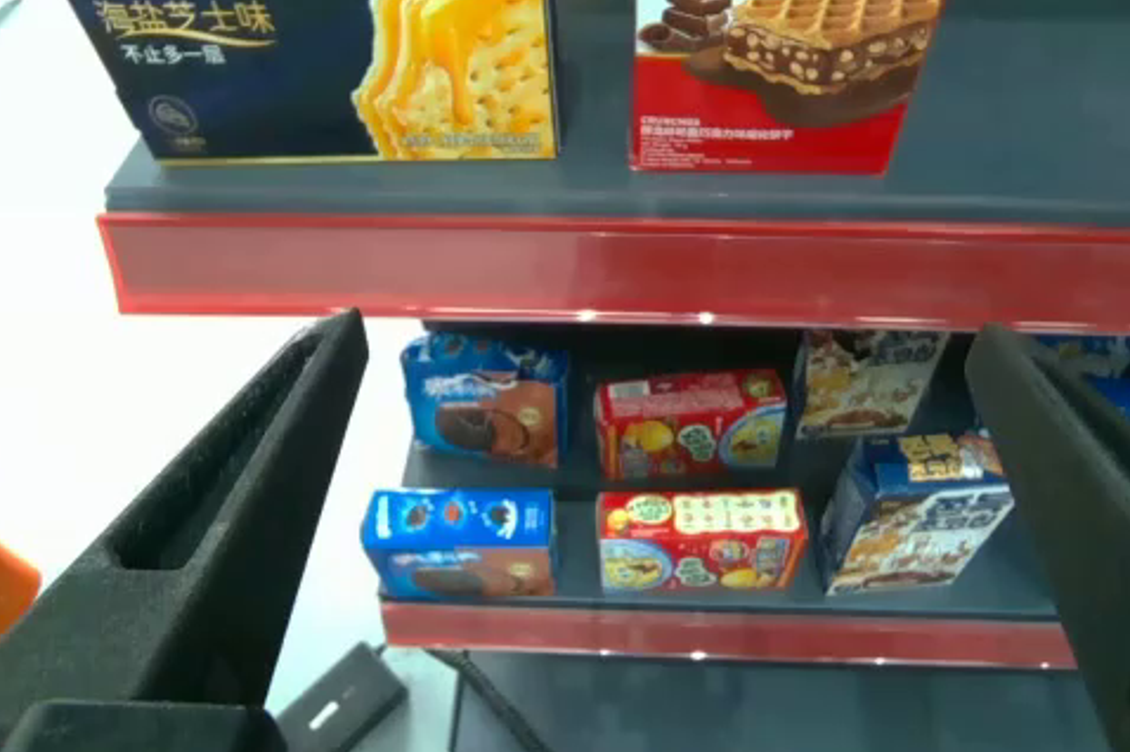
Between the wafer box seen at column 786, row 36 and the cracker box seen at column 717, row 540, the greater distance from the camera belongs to the cracker box.
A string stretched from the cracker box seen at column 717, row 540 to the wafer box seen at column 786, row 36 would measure 38 centimetres.
